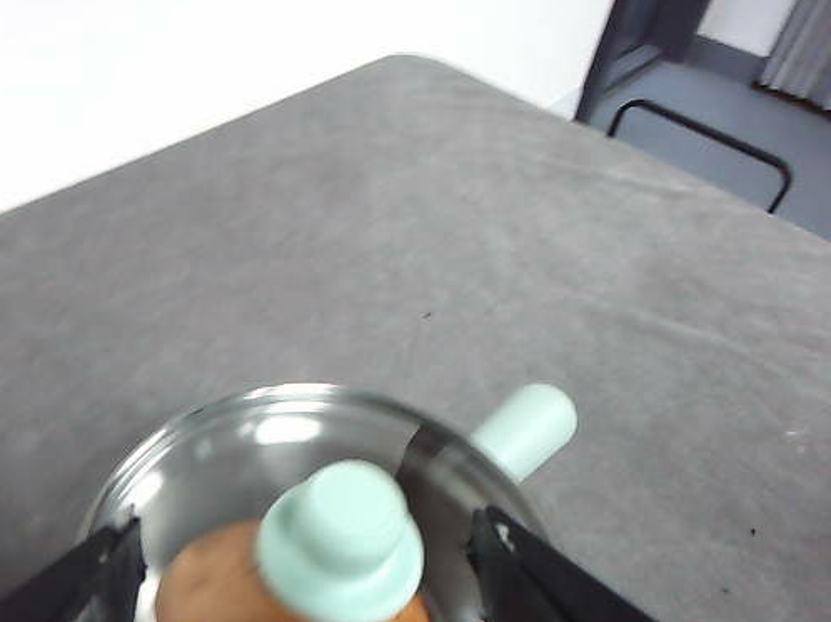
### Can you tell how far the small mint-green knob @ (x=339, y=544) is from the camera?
About 8.1 inches from the camera.

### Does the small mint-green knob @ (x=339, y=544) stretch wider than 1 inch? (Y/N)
Y

